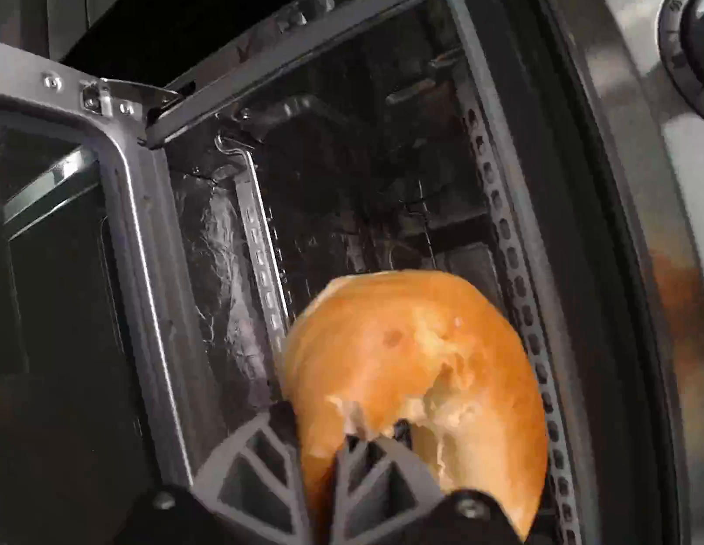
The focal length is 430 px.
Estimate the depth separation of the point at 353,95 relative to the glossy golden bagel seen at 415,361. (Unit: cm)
10.4

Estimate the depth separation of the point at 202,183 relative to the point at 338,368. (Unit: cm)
15.2

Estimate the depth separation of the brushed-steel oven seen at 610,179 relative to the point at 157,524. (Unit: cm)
5.1

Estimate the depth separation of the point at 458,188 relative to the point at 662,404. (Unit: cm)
31.0

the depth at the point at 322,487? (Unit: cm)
9.2

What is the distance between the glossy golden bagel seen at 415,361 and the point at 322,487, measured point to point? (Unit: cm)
3.9

